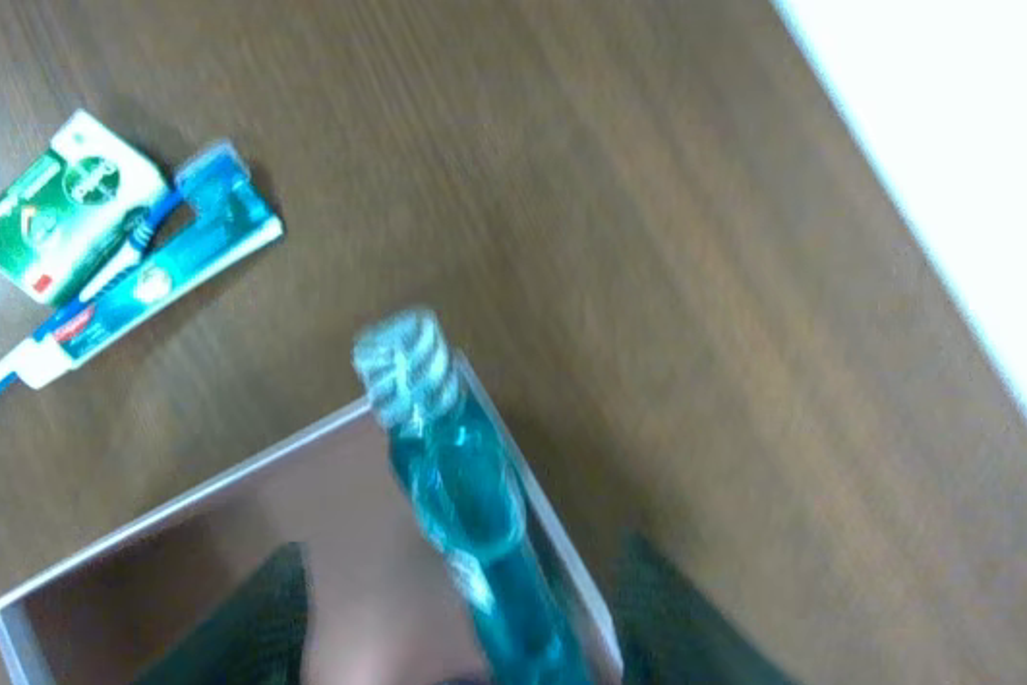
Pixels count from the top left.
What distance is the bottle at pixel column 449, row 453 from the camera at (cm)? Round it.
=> About 22 cm
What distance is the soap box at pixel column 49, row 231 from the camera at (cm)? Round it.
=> About 31 cm
